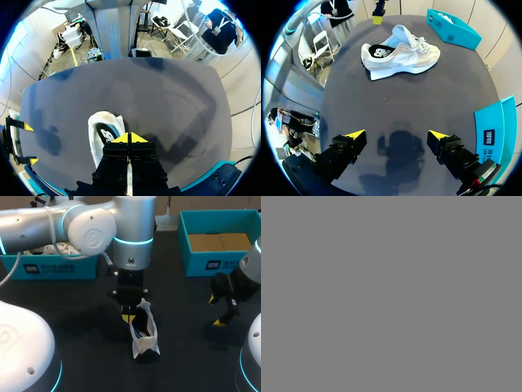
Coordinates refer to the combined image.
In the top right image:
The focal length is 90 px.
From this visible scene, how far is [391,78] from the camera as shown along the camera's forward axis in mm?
290

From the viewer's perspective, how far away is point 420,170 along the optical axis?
19.1 cm

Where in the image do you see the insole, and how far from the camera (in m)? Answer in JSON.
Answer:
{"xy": [380, 52], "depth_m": 0.237}

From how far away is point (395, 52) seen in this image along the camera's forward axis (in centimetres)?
20.3

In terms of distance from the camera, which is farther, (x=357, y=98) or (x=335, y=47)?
(x=335, y=47)

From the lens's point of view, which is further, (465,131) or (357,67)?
(357,67)

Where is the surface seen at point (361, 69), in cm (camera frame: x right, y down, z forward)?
(-14.9, -12.9, 31.5)

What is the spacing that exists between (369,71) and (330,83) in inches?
8.10

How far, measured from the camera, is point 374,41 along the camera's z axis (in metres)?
0.377

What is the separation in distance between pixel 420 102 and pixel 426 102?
2.1 cm

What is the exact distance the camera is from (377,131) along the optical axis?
23.7 cm

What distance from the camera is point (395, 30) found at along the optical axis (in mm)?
187

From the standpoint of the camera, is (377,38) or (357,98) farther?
(377,38)

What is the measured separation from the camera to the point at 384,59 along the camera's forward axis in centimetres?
21.8

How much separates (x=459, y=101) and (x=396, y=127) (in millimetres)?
239

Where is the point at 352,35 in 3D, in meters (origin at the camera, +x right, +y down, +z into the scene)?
(-0.339, -0.488, 0.442)

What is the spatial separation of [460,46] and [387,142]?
0.646 m

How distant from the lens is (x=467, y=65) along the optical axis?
302 millimetres
